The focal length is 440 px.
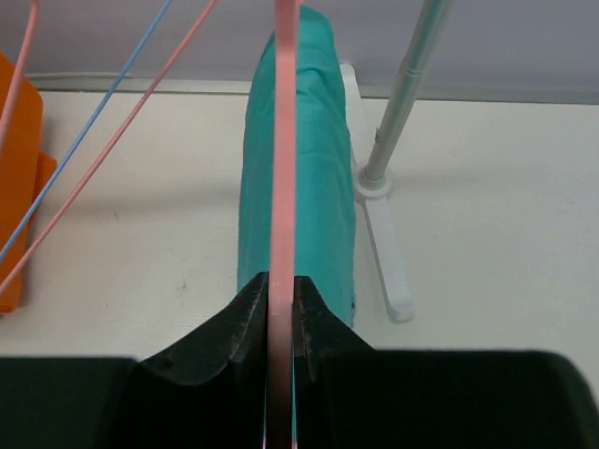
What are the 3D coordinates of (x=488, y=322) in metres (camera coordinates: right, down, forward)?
(0.241, 0.125, 0.548)

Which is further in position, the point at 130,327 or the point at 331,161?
the point at 130,327

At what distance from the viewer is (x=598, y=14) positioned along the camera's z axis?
55.2cm

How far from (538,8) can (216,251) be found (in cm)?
51.0

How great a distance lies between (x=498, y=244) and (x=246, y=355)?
57.5 cm

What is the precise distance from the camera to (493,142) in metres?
0.639

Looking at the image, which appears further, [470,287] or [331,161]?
[470,287]

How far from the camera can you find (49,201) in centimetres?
57.6

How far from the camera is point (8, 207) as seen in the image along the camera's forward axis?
494 millimetres

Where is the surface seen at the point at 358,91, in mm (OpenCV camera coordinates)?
(86, -193, 632)

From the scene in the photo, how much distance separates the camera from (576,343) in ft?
1.783

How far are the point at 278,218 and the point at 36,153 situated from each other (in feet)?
1.777

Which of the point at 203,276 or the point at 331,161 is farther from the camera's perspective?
the point at 203,276

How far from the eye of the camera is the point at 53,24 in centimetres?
56.1

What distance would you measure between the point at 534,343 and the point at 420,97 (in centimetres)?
38.6

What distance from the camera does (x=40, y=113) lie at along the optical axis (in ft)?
1.840

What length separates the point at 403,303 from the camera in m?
0.533
